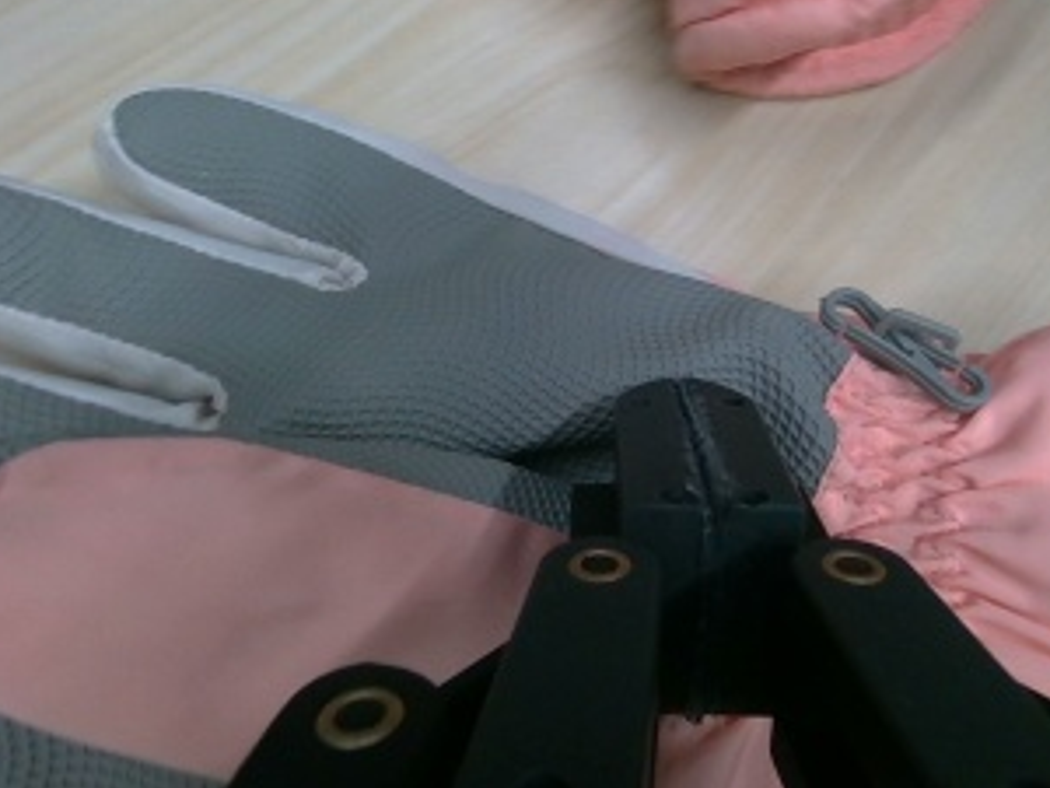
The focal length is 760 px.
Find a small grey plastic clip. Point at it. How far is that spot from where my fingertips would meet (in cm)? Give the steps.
Where the fingertips would meet: at (677, 446), depth ≈ 11.4 cm
Small grey plastic clip: at (904, 344), depth ≈ 13.1 cm
Ahead = object depth - fingertip depth = 13.1 - 11.4 = 1.7 cm
Right of the fingertips ≈ 4.1 cm
Down from the fingertips ≈ -1.6 cm
Straight-line distance = √(ahead² + right² + down²) = √(1.7² + 4.1² + (-1.6)²) = 4.7 cm
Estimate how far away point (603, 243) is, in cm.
15.1
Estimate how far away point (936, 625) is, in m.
0.06
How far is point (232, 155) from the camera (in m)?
0.13
